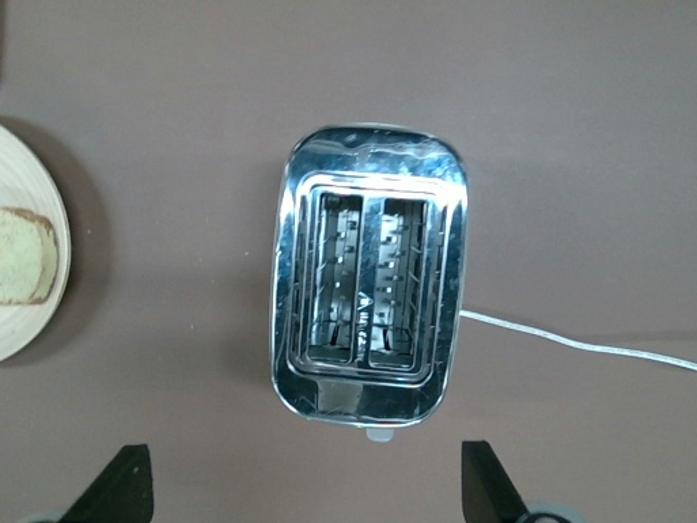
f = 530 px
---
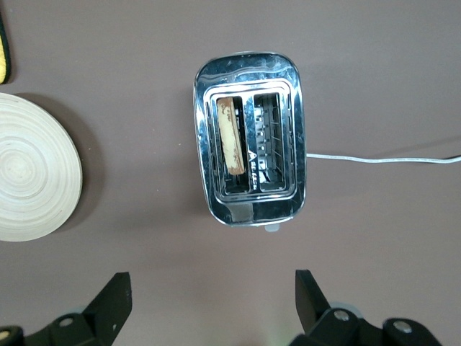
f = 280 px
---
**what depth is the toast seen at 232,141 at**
35.0cm

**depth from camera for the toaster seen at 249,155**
40.0cm

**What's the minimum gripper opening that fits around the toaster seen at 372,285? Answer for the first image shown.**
15.5cm

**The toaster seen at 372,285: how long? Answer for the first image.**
24.9cm

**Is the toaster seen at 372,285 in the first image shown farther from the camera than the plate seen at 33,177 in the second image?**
no

